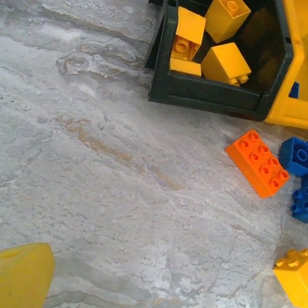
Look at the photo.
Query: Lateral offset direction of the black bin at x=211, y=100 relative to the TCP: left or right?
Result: For the black bin at x=211, y=100, it's right.
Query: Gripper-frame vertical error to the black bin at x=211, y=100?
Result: Approximately 1.7 cm up.
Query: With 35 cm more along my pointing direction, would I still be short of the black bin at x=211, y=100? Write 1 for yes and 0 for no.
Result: 0
